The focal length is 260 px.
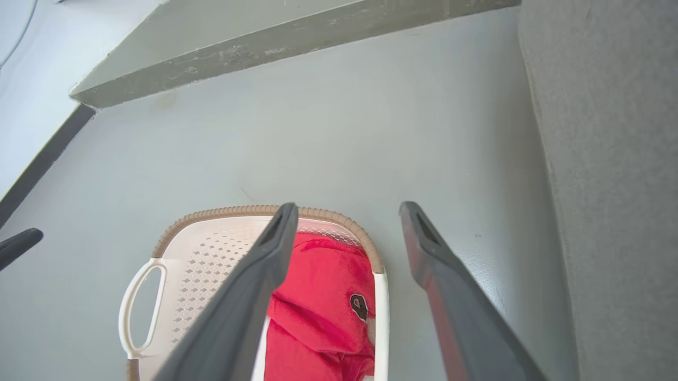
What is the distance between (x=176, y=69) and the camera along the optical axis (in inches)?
23.53

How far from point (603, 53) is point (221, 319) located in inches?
8.79

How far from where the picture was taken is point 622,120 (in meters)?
0.130

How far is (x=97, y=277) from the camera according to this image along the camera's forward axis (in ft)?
1.754

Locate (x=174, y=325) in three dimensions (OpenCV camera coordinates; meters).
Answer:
(-0.207, 0.171, 0.320)

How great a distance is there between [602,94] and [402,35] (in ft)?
1.265

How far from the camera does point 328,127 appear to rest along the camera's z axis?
45.1 cm

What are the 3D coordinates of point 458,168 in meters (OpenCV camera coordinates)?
(0.164, -0.029, 0.352)

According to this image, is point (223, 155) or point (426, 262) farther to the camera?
point (223, 155)

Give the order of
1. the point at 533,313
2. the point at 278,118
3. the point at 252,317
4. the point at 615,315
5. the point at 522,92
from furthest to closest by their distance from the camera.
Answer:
the point at 278,118
the point at 522,92
the point at 533,313
the point at 615,315
the point at 252,317

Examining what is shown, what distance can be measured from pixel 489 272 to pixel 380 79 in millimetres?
338

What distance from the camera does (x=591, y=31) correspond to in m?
0.148

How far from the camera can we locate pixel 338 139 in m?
0.435

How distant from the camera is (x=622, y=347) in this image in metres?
0.137

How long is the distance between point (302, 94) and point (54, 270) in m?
0.740

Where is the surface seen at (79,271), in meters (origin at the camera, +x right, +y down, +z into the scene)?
(-0.589, 0.186, 0.563)

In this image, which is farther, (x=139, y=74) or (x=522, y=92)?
(x=139, y=74)

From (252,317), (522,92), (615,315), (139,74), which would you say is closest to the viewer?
(252,317)

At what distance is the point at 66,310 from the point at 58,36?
673 millimetres

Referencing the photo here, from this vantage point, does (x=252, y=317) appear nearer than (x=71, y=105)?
Yes

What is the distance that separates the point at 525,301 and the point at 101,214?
83.6 cm

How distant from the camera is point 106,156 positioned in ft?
2.208

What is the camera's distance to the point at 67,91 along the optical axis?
2.307 ft
